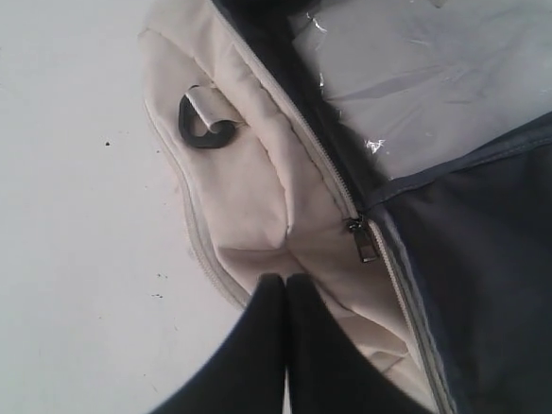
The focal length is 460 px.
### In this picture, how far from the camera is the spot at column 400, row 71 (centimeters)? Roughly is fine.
32 centimeters

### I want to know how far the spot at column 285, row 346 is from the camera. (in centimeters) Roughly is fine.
9 centimeters

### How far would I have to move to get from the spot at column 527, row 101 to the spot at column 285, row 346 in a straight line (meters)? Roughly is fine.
0.26 meters

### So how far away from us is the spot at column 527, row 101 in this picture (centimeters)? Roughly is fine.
28 centimeters

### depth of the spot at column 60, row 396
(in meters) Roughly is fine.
0.37 meters

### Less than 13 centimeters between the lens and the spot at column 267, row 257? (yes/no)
no

